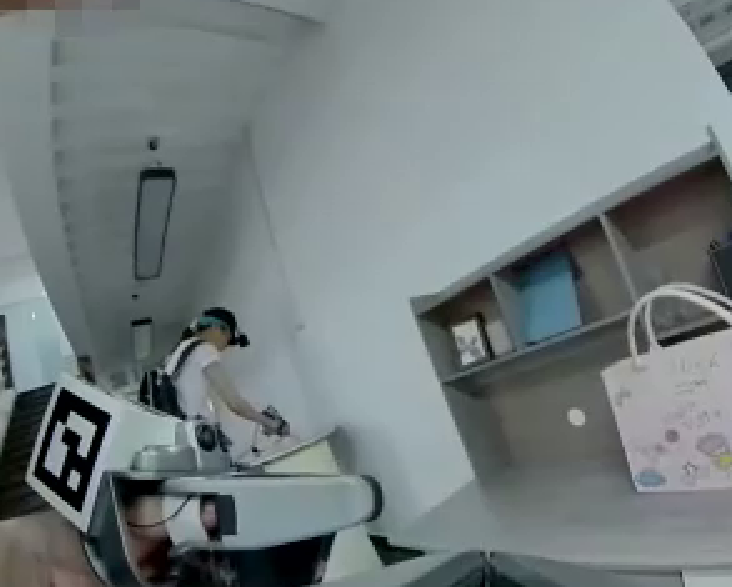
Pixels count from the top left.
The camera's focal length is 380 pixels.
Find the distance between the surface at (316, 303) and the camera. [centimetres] 186.3 centimetres
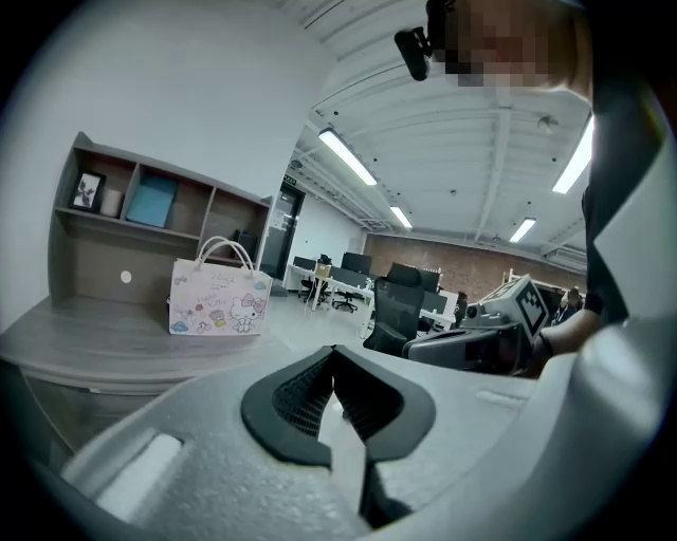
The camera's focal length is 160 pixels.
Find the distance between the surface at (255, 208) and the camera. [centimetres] 72.4 centimetres
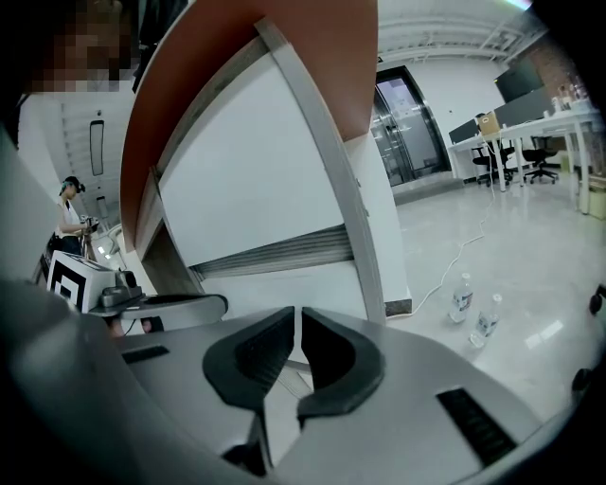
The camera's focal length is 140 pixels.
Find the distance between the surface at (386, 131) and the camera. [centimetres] 213.4 centimetres
